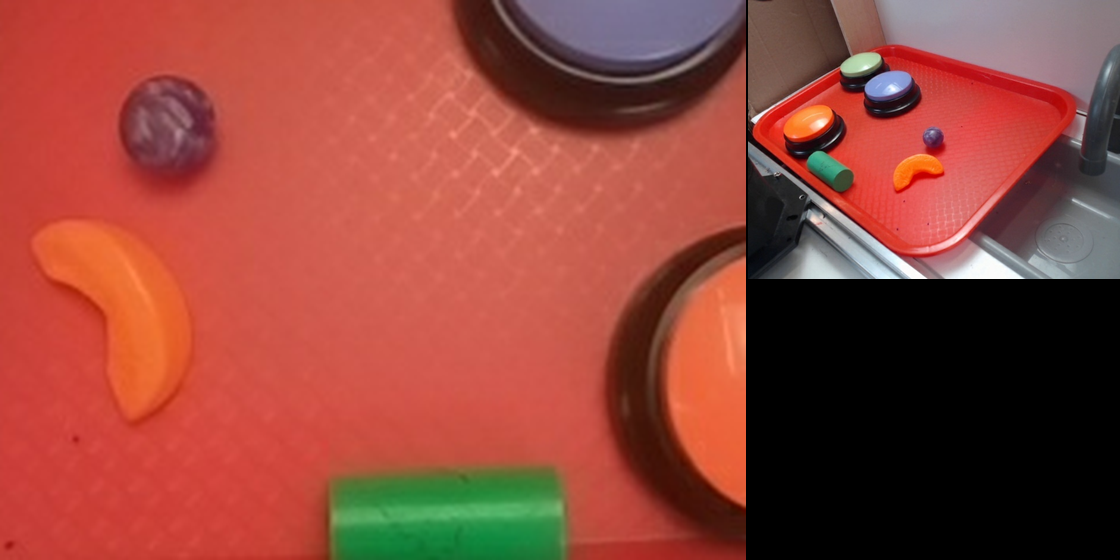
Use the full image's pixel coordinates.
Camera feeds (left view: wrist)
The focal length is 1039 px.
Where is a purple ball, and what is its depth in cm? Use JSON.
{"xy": [174, 123], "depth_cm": 27.6}
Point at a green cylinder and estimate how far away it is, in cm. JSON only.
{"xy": [446, 527], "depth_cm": 25.9}
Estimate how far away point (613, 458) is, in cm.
28.2
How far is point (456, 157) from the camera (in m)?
0.290
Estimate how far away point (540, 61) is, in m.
0.268
